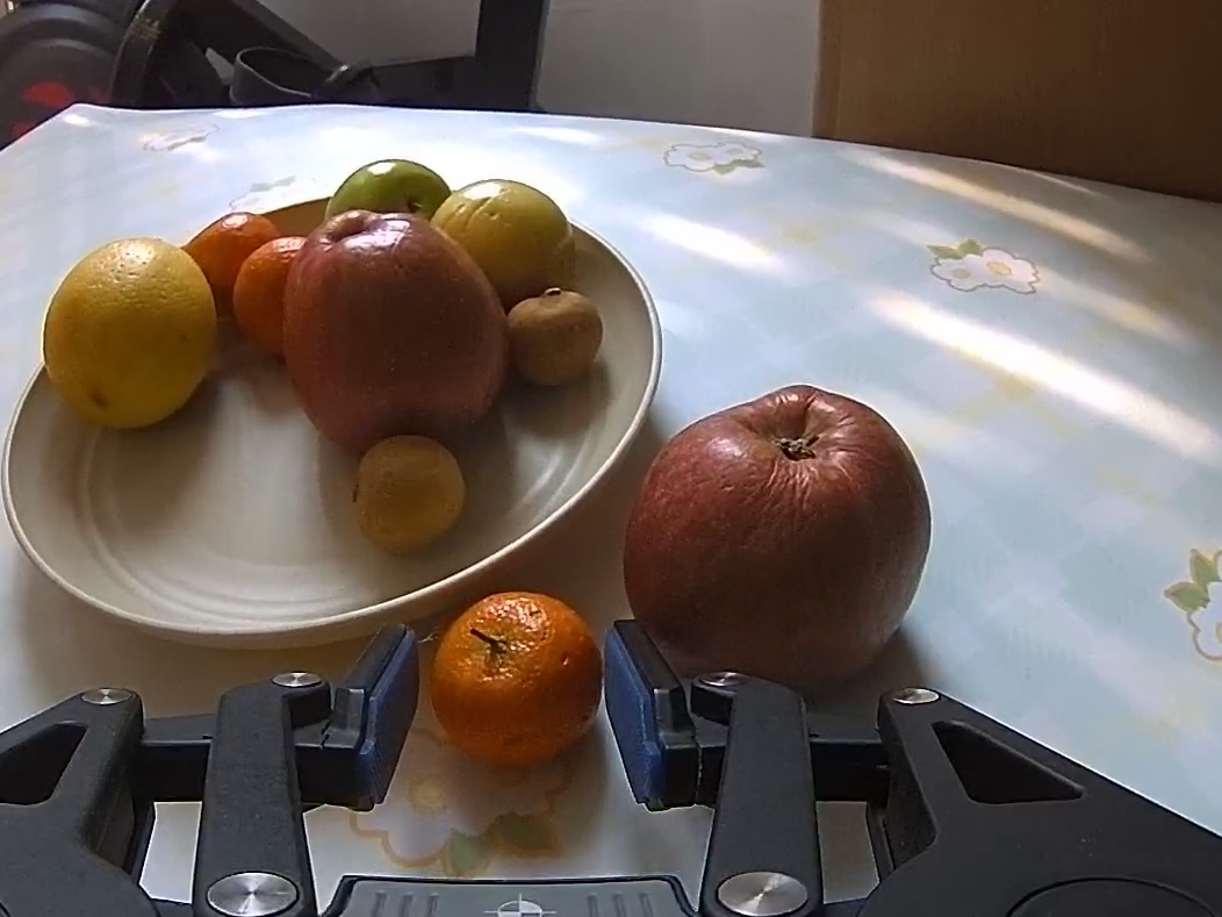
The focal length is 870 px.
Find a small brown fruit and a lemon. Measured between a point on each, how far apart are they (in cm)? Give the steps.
Small brown fruit: pixel (552, 330), depth ≈ 24.3 cm
Lemon: pixel (127, 345), depth ≈ 23.6 cm
Difference across the image ≈ 12.4 cm
Depth difference = 24.3 - 23.6 = 0.7 cm
Straight-line distance = √(difference across the image² + depth difference²) = √(12.4² + 0.7²) = 12.4 cm
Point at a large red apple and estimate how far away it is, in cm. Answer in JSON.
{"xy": [778, 529], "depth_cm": 14.8}
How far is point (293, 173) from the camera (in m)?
0.41
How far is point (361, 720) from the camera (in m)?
0.10
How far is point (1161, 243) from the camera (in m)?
0.30
